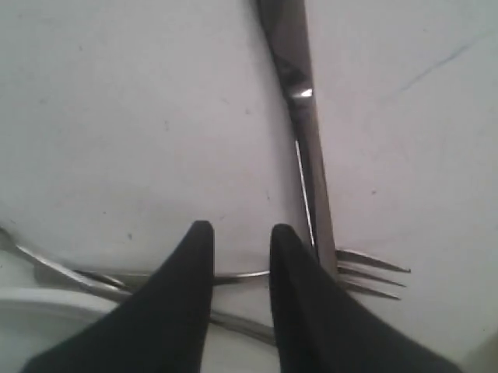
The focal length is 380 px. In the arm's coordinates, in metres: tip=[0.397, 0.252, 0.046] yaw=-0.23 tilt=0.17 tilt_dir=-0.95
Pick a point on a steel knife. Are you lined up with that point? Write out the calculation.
Steel knife: pixel (300, 102)
Spot straight below the gripper: (232, 201)
Offset right in the image ≈ 0.025 m
Offset up in the image ≈ 0.041 m
Image right, in the arm's axes = (cos(yaw), sin(yaw)) = (cos(-0.23), sin(-0.23)) = (0.974, -0.228)
Image up, in the arm's axes = (-sin(yaw), cos(yaw)) = (0.228, 0.974)
Move = offset right * image right + offset up * image up = 0.025 * (0.974, -0.228) + 0.041 * (0.228, 0.974) = (0.034, 0.034) m
Target = tip + move = (0.397, 0.252) + (0.034, 0.034) = (0.431, 0.286) m
Length of the move = sqrt(0.034^2 + 0.034^2) = 0.048 m
Lined up (within 0.02 m)? 0.048 >= 0.02, so no
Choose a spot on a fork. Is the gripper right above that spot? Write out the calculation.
Fork: pixel (360, 258)
Spot straight below the gripper: (232, 201)
Offset right in the image ≈ 0.060 m
Offset up in the image ≈ -0.033 m
Image right, in the arm's axes = (cos(yaw), sin(yaw)) = (cos(-0.23), sin(-0.23)) = (0.974, -0.228)
Image up, in the arm's axes = (-sin(yaw), cos(yaw)) = (0.228, 0.974)
Move = offset right * image right + offset up * image up = 0.060 * (0.974, -0.228) + (-0.033) * (0.228, 0.974) = (0.051, -0.046) m
Target = tip + move = (0.397, 0.252) + (0.051, -0.046) = (0.448, 0.206) m
Length of the move = sqrt(0.051^2 + (-0.046)^2) = 0.069 m
Lined up (within 0.02 m)? 0.069 >= 0.02, so no
